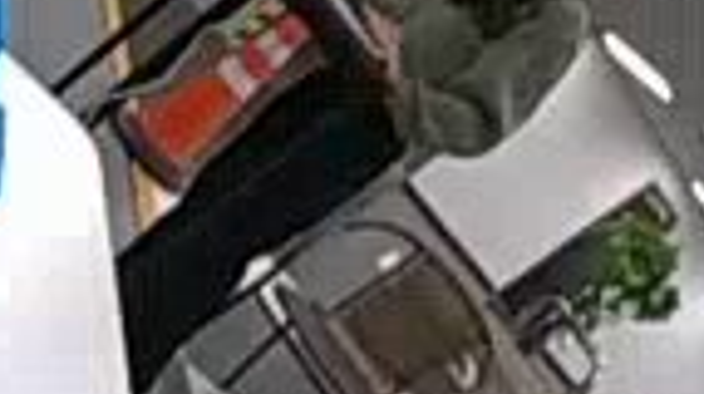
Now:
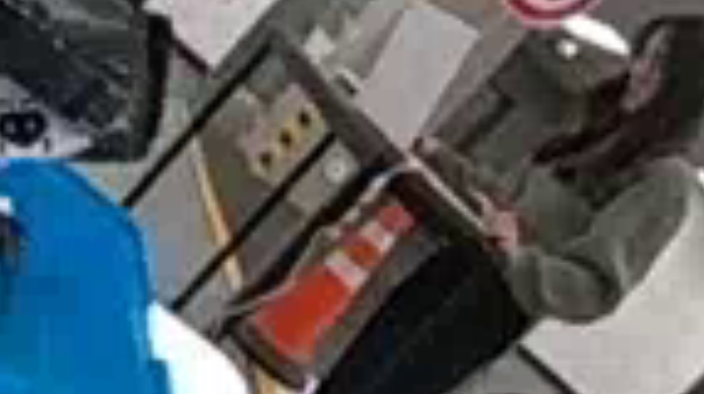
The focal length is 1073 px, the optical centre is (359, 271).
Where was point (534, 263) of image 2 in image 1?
[417, 91]
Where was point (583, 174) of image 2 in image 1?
[477, 4]
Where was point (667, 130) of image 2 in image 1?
out of view
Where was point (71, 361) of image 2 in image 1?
out of view
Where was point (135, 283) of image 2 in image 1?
out of view
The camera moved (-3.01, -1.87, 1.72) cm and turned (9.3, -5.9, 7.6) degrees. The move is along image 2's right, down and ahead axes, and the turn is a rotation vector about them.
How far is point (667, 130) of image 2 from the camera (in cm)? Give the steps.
Same point in image 1: out of view, so can't triangulate
Depth by eye ≈ 211.8 cm
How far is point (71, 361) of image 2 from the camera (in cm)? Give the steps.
Same point in image 1: out of view, so can't triangulate
Depth by eye ≈ 60.8 cm
